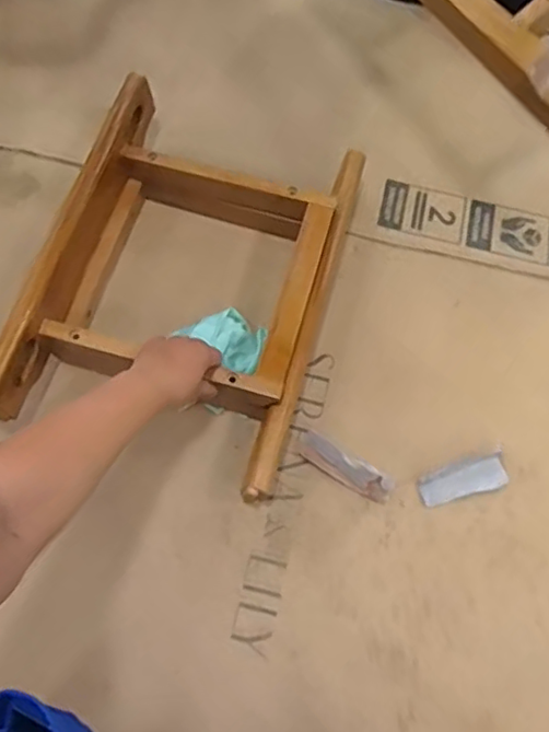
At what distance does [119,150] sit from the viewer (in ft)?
2.854

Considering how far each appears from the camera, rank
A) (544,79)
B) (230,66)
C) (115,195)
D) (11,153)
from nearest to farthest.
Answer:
1. (544,79)
2. (115,195)
3. (11,153)
4. (230,66)

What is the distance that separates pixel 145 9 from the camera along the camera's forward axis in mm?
1095

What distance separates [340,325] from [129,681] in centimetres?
50.9

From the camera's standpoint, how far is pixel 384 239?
3.130 ft

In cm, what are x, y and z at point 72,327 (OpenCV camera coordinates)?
(-25.1, -4.8, 81.7)

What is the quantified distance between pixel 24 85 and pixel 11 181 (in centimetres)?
16.7

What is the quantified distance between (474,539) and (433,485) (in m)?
0.078

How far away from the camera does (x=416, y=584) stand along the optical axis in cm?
77.6

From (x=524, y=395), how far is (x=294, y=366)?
0.319 m

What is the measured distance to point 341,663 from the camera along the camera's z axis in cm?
74.5

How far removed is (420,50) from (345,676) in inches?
36.09

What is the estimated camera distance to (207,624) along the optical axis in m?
0.758

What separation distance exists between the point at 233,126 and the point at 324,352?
1.433 feet

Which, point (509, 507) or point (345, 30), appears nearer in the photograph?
point (509, 507)

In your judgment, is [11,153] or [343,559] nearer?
[343,559]

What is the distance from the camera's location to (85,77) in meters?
1.029

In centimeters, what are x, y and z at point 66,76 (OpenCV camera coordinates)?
(-32.7, -45.5, 102.8)

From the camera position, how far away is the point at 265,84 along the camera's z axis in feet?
3.601

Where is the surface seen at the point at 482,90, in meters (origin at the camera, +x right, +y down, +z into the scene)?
(0.320, -0.423, 1.017)

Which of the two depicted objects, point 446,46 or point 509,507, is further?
point 446,46

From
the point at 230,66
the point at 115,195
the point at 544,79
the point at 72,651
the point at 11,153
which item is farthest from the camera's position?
the point at 230,66

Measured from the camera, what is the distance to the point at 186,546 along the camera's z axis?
78.5 cm
